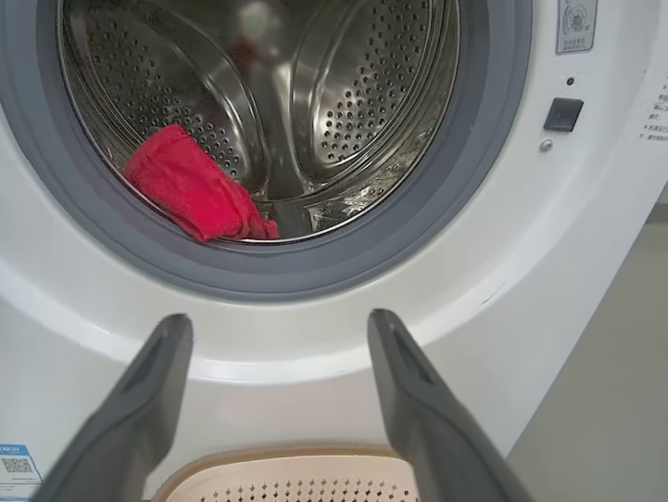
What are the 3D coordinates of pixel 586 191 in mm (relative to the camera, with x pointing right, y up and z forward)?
(181, 42, 339)

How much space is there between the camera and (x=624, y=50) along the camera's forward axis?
0.296 m

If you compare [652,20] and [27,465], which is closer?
[652,20]

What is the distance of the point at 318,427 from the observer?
0.456 meters

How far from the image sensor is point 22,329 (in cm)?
32.8

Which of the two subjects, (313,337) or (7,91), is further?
(313,337)

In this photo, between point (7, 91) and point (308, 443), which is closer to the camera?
point (7, 91)

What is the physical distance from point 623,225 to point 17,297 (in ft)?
1.512

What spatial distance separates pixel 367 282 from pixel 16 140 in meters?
0.275

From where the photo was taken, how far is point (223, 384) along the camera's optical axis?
16.47 inches

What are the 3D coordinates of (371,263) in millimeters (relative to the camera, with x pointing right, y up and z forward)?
(31, -11, 377)

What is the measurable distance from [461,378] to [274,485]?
22.5 centimetres

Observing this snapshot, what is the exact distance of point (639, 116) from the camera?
0.308m

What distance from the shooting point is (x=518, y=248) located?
0.372 meters

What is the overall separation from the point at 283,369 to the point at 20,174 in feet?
0.867

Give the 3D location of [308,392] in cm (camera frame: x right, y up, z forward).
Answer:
(-2.4, -13.7, 42.9)

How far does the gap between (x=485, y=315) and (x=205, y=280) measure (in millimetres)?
242

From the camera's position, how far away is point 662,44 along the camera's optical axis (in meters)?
0.282

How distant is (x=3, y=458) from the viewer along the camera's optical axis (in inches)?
15.75

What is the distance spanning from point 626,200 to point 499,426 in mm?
247

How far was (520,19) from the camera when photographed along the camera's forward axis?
290 millimetres
